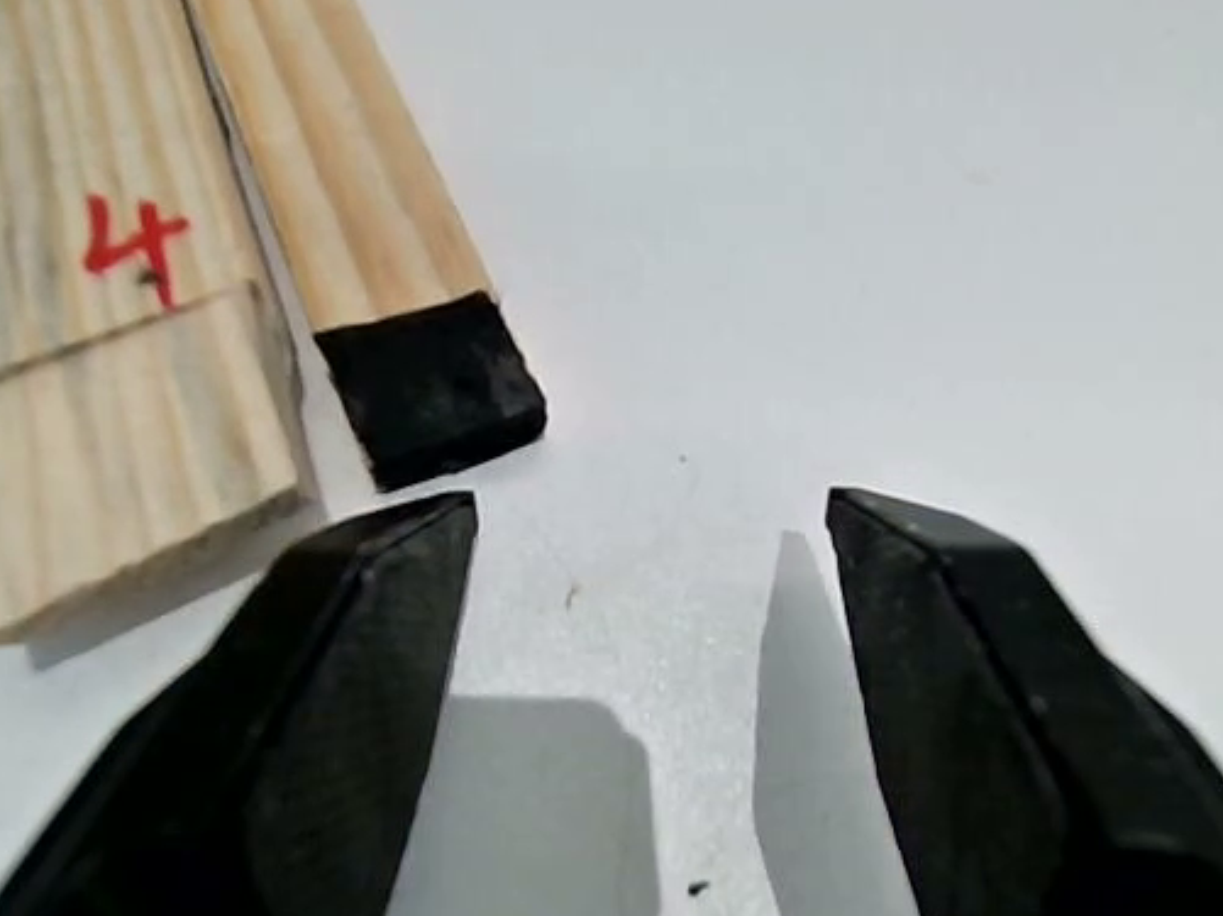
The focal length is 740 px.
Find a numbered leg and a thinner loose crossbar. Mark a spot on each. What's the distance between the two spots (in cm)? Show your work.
Numbered leg: at (74, 225), depth: about 11.5 cm
Thinner loose crossbar: at (345, 152), depth: about 13.3 cm
Difference across the image: about 4.0 cm
Depth difference = 13.3 - 11.5 = 1.8 cm
Straight-line distance = sqrt(difference across the image^2 + depth difference^2) = sqrt(4.0^2 + 1.8^2) = 4.4 cm
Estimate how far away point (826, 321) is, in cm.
13.9
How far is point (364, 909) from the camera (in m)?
0.069
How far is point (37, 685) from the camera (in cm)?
10.6
